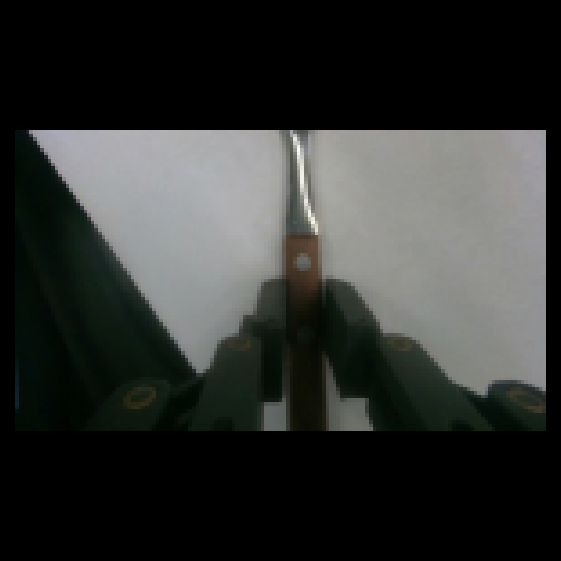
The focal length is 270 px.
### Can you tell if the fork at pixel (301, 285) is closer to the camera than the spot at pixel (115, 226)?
Yes

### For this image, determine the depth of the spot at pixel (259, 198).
About 111 mm

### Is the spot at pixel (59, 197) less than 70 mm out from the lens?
No

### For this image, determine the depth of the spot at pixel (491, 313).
About 109 mm

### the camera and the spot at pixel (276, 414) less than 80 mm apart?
No

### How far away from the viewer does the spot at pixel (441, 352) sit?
About 110 mm

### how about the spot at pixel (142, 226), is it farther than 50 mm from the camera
Yes

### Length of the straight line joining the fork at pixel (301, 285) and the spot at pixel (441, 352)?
About 69 mm

